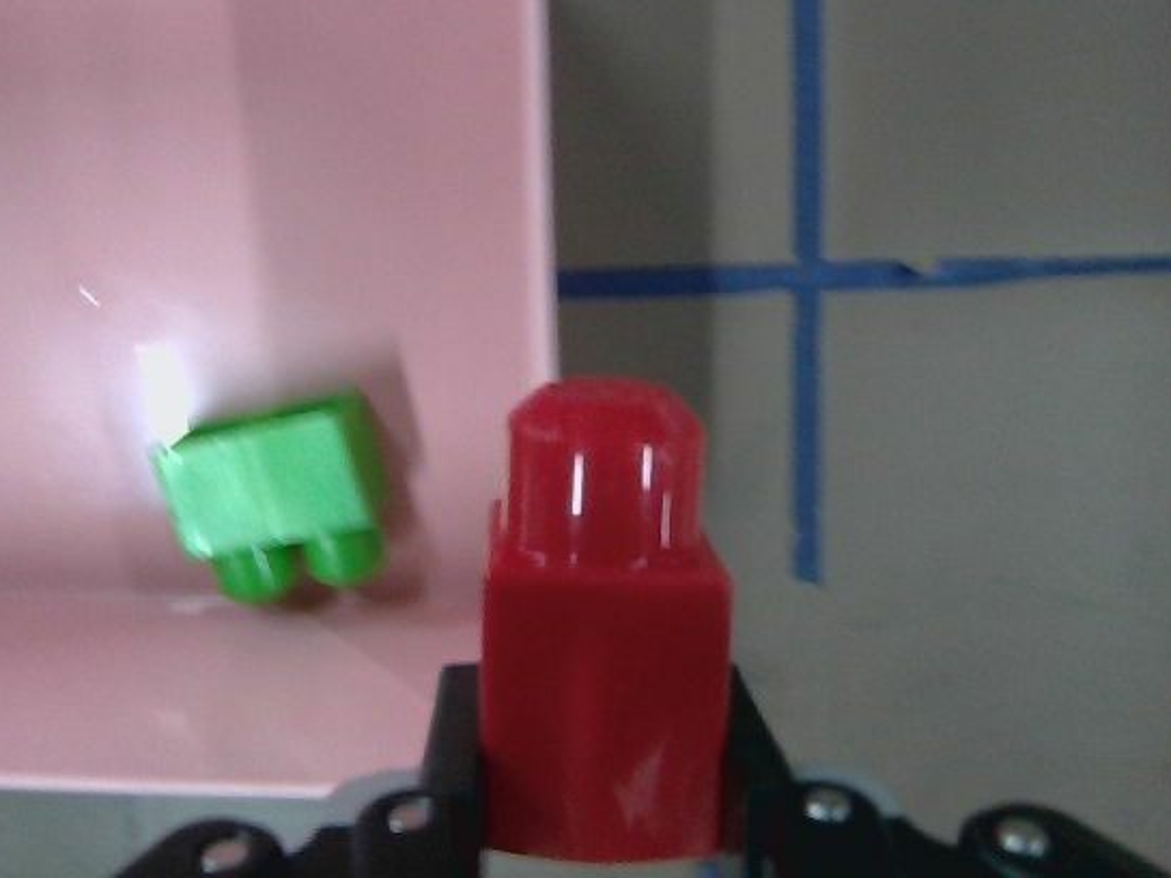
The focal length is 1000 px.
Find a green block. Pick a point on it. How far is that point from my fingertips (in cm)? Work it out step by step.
Where the fingertips would meet: at (588, 722), depth: about 16.0 cm
Green block: at (274, 491), depth: about 31.9 cm
Ahead = object depth - fingertip depth = 31.9 - 16.0 = 15.9 cm
Right of the fingertips: about -8.8 cm
Down from the fingertips: about -1.6 cm
Distance = sqrt(ahead^2 + right^2 + down^2) = sqrt(15.9^2 + (-8.8)^2 + (-1.6)^2) = 18.2 cm
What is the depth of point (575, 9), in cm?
31.7
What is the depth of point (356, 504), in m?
0.318
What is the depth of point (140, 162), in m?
0.334
